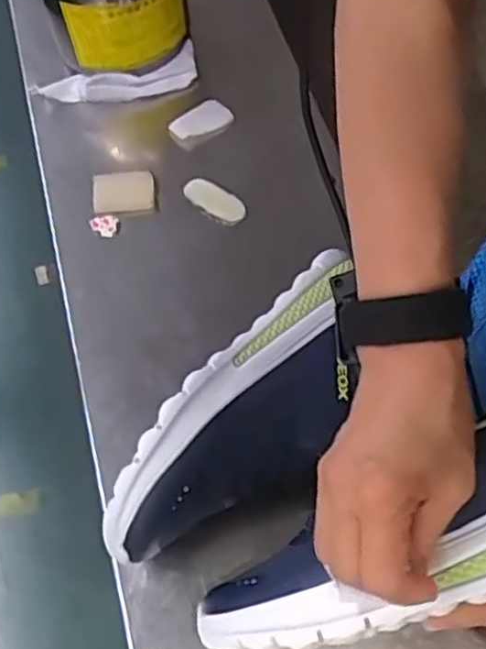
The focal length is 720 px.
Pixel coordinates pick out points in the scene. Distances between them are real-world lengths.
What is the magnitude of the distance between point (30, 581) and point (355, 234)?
34.6 centimetres

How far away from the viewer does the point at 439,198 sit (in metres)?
0.333

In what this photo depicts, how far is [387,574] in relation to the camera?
30.5 centimetres

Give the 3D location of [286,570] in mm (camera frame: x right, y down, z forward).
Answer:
(24, 136, 394)

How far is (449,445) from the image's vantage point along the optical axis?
0.313 meters

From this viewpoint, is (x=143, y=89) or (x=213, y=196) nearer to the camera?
(x=213, y=196)

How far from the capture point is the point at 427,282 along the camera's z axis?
1.081 feet

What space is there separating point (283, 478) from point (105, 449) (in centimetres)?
13.5

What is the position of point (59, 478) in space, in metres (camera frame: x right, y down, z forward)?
(-0.140, 0.117, 0.543)

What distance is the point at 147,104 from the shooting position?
2.327 feet

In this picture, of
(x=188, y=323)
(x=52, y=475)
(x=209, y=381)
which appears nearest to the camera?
(x=209, y=381)

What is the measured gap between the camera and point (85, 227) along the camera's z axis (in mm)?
629

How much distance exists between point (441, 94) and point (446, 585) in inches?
9.14

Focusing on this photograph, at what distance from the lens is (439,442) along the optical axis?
1.020 ft

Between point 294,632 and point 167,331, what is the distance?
0.962ft

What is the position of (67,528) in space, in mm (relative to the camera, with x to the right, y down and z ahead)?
(-130, 150, 523)

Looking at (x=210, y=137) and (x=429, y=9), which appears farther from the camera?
(x=210, y=137)

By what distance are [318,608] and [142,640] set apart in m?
0.156

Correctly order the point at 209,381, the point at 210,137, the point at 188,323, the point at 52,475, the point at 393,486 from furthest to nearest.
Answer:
the point at 210,137 > the point at 188,323 > the point at 52,475 > the point at 209,381 > the point at 393,486

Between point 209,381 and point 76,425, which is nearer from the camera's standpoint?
point 209,381

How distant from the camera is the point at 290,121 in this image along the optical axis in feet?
2.251

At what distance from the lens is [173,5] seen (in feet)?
2.243

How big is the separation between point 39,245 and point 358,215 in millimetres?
397
